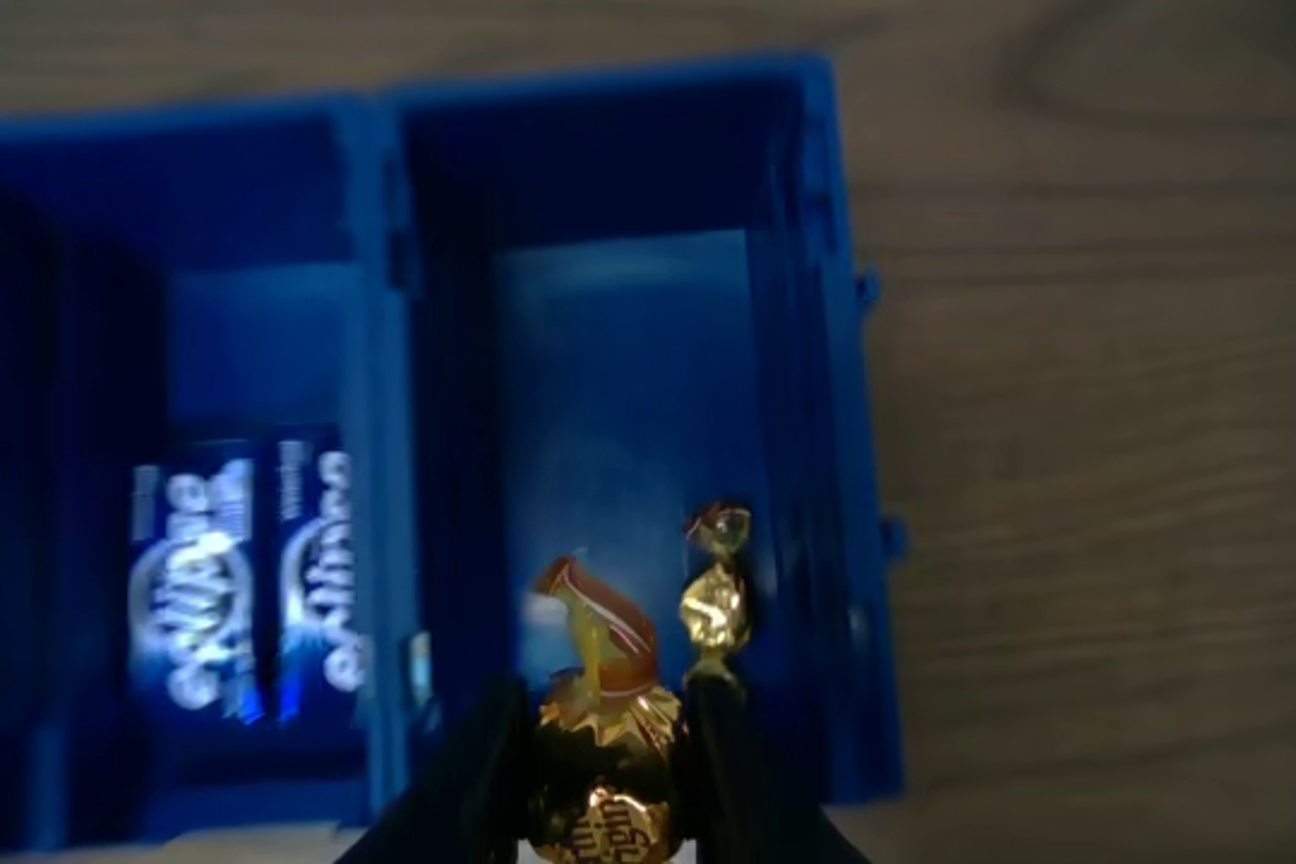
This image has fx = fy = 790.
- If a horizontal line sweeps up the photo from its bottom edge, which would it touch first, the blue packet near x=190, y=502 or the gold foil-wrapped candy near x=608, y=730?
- The gold foil-wrapped candy.
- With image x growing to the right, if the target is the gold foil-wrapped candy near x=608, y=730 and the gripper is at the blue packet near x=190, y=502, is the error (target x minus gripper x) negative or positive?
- Positive.
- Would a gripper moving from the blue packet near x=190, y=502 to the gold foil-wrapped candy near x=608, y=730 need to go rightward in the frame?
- Yes.
